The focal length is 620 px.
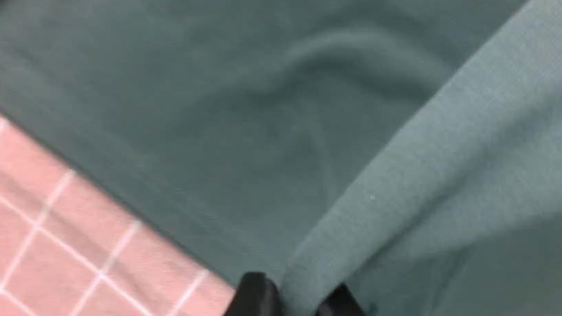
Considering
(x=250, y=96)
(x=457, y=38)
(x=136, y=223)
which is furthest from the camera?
(x=136, y=223)

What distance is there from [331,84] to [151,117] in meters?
0.081

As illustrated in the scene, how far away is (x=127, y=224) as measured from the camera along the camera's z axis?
0.950ft

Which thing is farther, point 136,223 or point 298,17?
point 136,223

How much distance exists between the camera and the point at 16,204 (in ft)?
0.991

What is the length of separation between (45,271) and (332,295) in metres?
0.243

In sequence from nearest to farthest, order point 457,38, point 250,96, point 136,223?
point 457,38 < point 250,96 < point 136,223

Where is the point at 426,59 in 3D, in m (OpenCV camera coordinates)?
(0.055, -0.037, 0.235)

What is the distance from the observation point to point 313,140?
256 mm

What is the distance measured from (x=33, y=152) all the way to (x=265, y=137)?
114 millimetres

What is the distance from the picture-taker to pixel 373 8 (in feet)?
0.771

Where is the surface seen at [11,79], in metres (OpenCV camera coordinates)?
(-0.123, -0.036, 0.283)

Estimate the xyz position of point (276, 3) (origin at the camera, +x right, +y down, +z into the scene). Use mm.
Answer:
(-2, -61, 244)

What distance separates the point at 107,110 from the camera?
0.275m

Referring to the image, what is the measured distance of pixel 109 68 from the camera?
0.883 feet

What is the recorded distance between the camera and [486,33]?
226mm

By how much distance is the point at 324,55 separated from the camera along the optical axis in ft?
0.803

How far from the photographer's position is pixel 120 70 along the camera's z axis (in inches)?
10.56

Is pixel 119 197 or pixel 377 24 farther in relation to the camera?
pixel 119 197

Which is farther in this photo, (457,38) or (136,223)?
(136,223)

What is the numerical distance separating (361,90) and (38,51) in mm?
144

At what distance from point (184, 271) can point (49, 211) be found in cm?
7.2

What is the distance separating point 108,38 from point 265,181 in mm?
91
